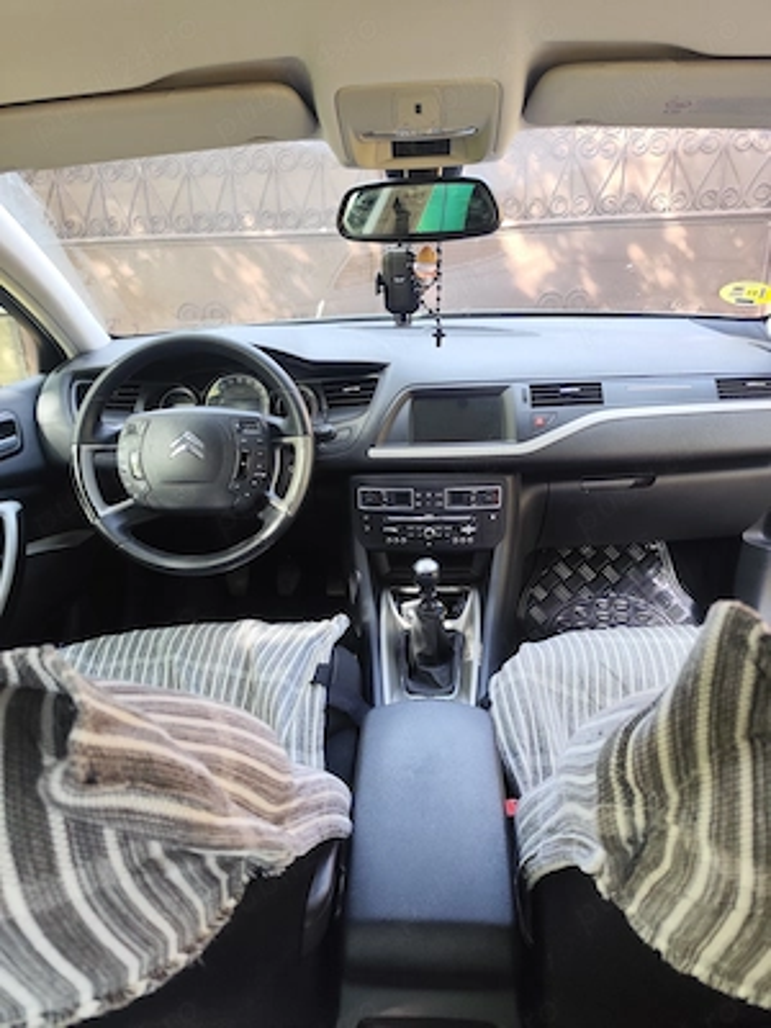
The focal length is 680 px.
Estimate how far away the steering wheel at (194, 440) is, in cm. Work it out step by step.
Edges: (71, 453), (314, 453)
True size ≈ 39.0 cm
Size in the image = 314 − 71 = 243 px
Depth = focal length × true size / size in the image = 680 × 39.0 / 243 = 109.1 cm
